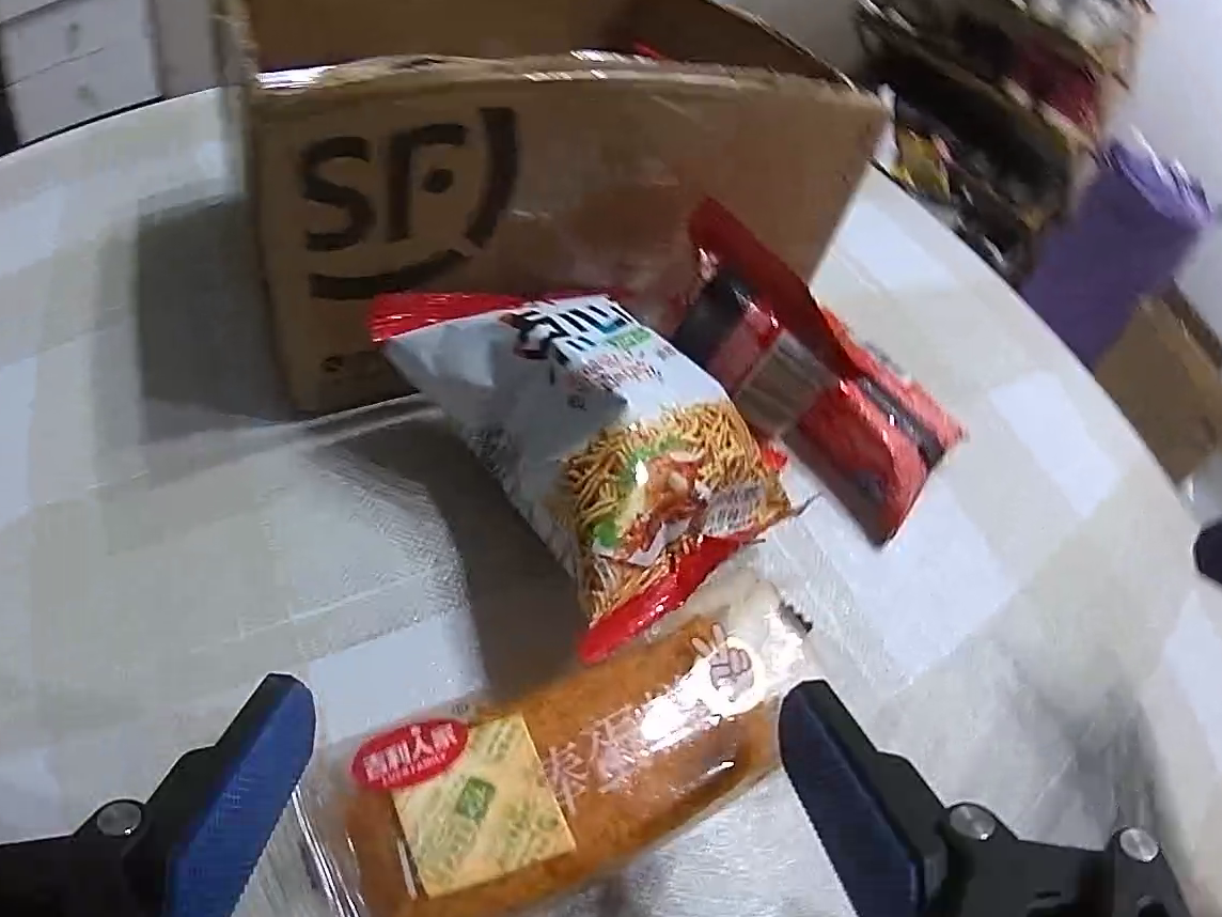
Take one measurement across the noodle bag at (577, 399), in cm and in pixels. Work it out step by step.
Real size ≈ 8.7 cm
Opposite edges: (510, 297), (698, 585)
Apparent size = √((698 - 510)² + (585 - 297)²) = 344 px
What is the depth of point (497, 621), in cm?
16.1
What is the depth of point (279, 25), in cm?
19.2
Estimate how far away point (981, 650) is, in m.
0.17
